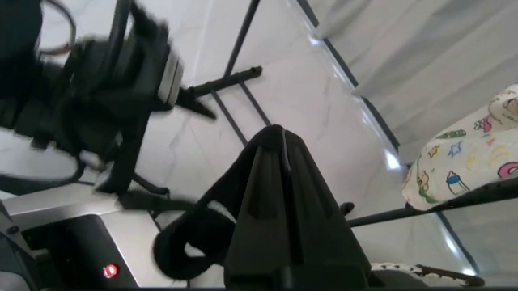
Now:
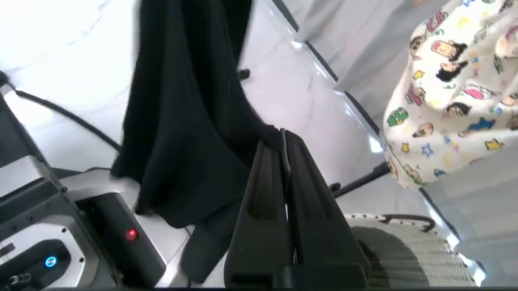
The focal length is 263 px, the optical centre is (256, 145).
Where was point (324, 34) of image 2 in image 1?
[347, 32]
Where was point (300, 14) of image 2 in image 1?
[322, 7]
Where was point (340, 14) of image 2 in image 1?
[367, 11]
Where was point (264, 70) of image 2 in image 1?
[277, 69]
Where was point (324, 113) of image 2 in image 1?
[340, 121]
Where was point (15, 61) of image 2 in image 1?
out of view
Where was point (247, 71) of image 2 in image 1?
[259, 69]
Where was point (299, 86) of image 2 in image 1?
[315, 89]
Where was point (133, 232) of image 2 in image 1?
[112, 267]
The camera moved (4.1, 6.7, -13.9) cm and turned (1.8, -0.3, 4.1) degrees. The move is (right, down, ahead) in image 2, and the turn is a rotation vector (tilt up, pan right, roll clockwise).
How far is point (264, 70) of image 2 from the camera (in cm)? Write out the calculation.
Match in image 1: (277, 69)
Lens distortion: small
With the camera's turn undone = (277, 69) rotated by (-1.8, 0.3, -4.1) degrees = (273, 77)
Disparity in x = 273 − 264 = 9 px, too small to triangulate
Depth ≈ 142.0 cm
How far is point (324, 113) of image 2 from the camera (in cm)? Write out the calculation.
Match in image 1: (340, 121)
Lens distortion: small
With the camera's turn undone = (340, 121) rotated by (-1.8, 0.3, -4.1) degrees = (340, 123)
Disparity in x = 340 − 324 = 16 px
Pixels from centre = 340 − 256 = 84 px
Depth = (focal length × move right − pixels from centre × move ahead) / disparity = (263 × 4.1 − 84 × (-13.9)) / 16 = (1078.3 − (-1167.6)) / 16 = 2245.9 / 16 = 140.4 cm
